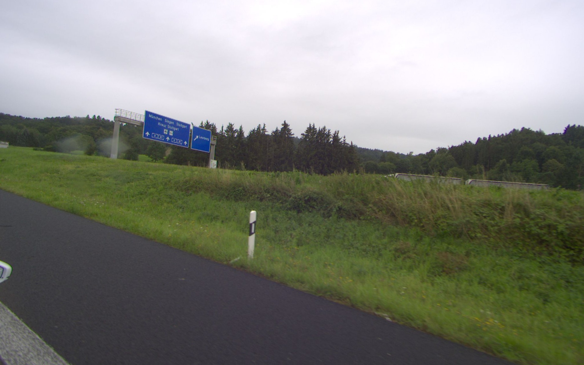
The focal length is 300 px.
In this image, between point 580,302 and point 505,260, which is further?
point 505,260

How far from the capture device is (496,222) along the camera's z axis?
778cm

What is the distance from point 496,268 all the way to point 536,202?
2.50 m

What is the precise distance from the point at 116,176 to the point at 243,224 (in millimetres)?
11513

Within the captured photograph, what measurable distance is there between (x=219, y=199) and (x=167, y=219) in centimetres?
229

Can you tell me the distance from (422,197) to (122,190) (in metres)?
13.2

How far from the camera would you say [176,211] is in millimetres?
11304

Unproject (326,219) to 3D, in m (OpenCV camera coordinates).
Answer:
(1.06, 0.86, 9.51)

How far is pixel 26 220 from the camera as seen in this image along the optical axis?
22.7ft

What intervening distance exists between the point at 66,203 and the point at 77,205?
606 millimetres

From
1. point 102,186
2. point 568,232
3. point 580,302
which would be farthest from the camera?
point 102,186

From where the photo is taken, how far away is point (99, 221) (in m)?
8.22

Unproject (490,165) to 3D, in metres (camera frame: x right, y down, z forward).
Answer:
(5.51, -0.69, 8.39)

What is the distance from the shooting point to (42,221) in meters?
7.04

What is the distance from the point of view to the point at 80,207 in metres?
9.24

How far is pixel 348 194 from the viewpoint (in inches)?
401

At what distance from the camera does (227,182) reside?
12486 mm

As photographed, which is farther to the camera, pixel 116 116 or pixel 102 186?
pixel 116 116

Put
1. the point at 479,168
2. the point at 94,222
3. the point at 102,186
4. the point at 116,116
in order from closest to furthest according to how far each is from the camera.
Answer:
1. the point at 94,222
2. the point at 479,168
3. the point at 102,186
4. the point at 116,116

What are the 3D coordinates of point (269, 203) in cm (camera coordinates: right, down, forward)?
(-88, 44, 1088)

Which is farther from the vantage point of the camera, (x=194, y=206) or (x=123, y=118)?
(x=123, y=118)

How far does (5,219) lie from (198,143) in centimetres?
4992

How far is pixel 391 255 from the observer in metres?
7.21
